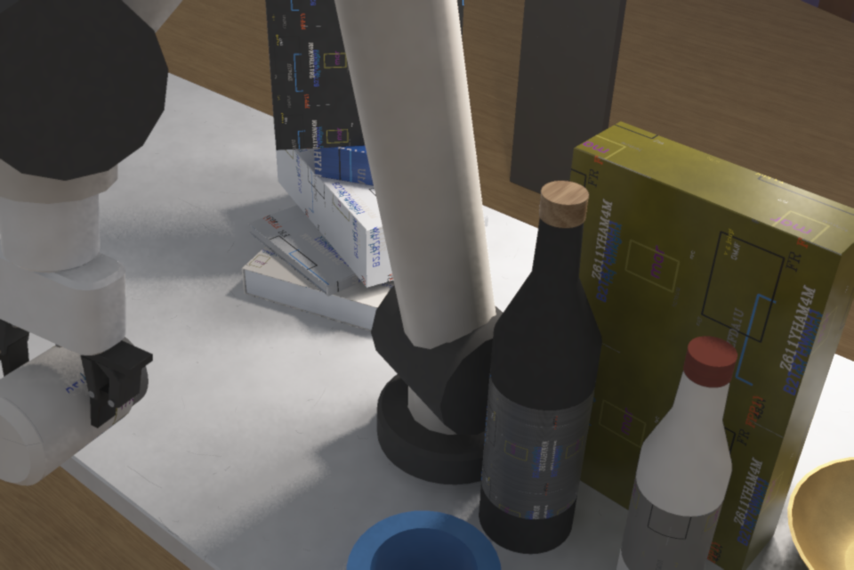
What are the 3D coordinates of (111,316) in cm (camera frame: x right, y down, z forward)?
(-18.3, 1.8, 58.1)

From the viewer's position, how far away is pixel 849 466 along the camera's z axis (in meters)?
0.814

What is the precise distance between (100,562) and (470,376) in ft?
3.957

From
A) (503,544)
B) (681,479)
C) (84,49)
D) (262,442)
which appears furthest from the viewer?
(262,442)

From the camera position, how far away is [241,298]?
3.409 ft

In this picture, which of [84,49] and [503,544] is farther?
[503,544]

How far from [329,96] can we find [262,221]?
18.0cm

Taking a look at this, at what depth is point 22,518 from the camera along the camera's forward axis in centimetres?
180.8

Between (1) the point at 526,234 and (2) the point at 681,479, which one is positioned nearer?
(2) the point at 681,479

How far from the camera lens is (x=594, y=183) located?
69.5 centimetres

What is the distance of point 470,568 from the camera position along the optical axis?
0.728 m

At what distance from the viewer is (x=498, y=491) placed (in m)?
0.752

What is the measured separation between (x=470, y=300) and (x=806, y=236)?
24.8 cm

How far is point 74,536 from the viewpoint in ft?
5.833

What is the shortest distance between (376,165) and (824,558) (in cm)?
45.8

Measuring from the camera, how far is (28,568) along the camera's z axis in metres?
1.719

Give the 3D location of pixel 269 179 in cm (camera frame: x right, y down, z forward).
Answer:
(-19.6, -13.1, 124.5)
